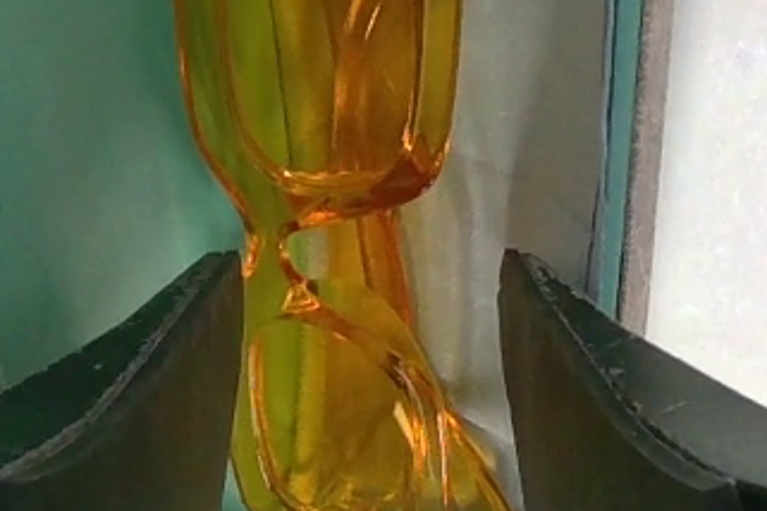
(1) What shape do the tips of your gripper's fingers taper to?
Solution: They taper to narrow, blunt points.
(2) lateral offset of the spot @ (557, 65) from the gripper fingers? Measure in centimeters. Write numbers in words.
Solution: Right three centimetres.
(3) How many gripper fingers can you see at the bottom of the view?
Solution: Two fingers
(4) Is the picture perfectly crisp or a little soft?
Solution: A little soft
(5) Along the approach vector, what's the offset from the TCP to the sunglasses @ (318, 17)? Measure in centimeters. Write numbers in words.
Solution: Two centimetres.
(6) i need the depth for the spot @ (557, 65)
Measure in centimeters. Write numbers in words.
Solution: Fourteen centimetres.
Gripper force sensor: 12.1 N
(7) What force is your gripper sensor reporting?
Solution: The gripper force sensor reports 12.1 N.
